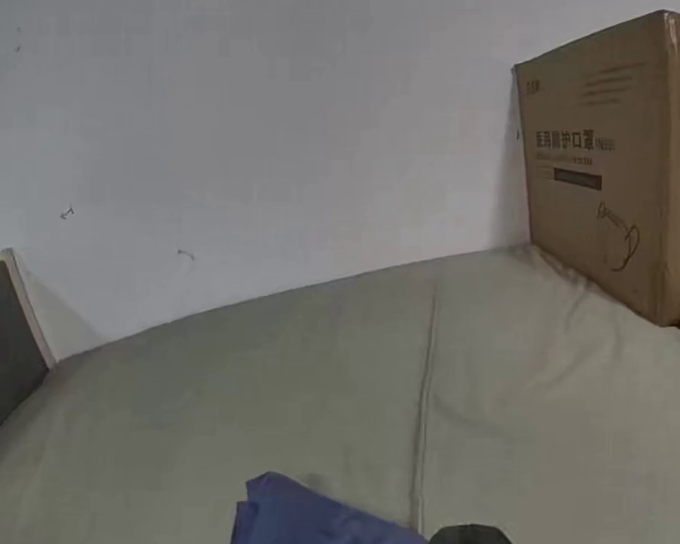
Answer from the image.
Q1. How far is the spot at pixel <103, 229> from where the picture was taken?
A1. 111.2 centimetres

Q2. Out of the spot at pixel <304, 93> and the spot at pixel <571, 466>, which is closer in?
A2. The spot at pixel <571, 466>

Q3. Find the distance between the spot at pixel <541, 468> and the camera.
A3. 34.2 centimetres

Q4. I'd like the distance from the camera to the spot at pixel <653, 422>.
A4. 34.6 centimetres

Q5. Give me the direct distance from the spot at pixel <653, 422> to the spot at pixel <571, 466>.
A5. 11.8 centimetres

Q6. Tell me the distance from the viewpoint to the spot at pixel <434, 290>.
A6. 86.9 centimetres

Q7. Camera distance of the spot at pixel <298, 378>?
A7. 64.9 centimetres

